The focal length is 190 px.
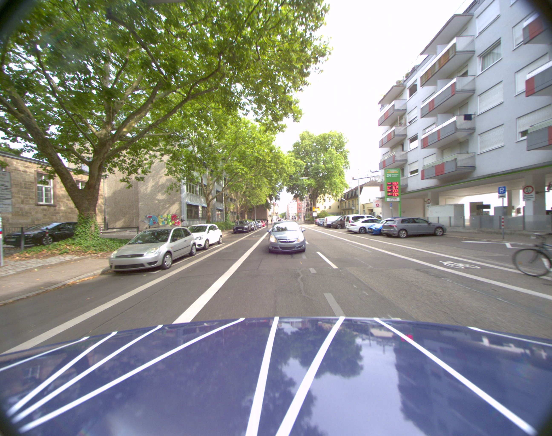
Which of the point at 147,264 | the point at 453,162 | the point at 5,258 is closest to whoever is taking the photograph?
the point at 147,264

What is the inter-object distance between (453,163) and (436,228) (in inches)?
205

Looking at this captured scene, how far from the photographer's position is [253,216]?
248 feet

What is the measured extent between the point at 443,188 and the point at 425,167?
2419 mm

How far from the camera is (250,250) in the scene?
10.7 metres

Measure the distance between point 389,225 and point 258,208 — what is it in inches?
2489

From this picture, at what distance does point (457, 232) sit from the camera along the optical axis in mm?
15508

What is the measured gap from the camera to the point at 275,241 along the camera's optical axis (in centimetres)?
841

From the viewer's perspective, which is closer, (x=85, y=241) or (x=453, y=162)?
(x=85, y=241)

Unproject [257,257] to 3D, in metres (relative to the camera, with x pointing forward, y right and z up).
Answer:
(8.64, -0.88, -1.64)

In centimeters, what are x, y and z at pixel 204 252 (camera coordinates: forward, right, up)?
(1082, -402, -181)

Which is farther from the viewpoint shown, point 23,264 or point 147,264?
point 23,264

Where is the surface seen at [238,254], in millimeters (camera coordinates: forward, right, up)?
(9646, -1906, -1693)

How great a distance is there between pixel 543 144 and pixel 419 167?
35.8 feet

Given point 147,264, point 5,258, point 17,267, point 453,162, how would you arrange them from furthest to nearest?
point 453,162 → point 5,258 → point 17,267 → point 147,264

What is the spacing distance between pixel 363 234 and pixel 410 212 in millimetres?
14162

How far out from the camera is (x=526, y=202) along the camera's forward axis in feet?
39.4

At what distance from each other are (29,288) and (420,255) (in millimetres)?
13145

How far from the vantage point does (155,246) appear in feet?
22.5

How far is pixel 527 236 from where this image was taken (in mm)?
11329

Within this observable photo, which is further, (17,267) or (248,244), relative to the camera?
(248,244)

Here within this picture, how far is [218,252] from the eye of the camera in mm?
10576

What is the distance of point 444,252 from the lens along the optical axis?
8.90 metres
